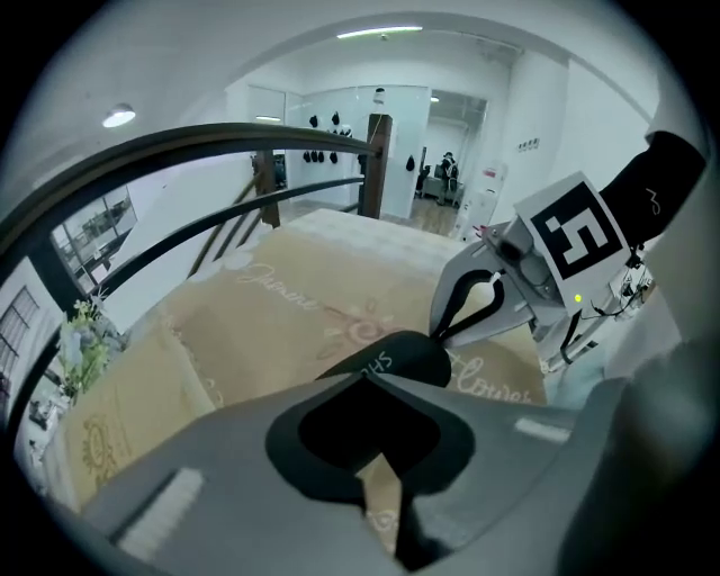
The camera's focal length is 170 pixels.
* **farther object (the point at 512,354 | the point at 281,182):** point at 281,182
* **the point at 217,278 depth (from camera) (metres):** 0.239
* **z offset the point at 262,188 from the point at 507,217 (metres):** 0.364
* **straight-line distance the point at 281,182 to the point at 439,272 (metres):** 4.345
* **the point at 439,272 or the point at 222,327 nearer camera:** point at 222,327
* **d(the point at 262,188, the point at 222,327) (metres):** 2.250
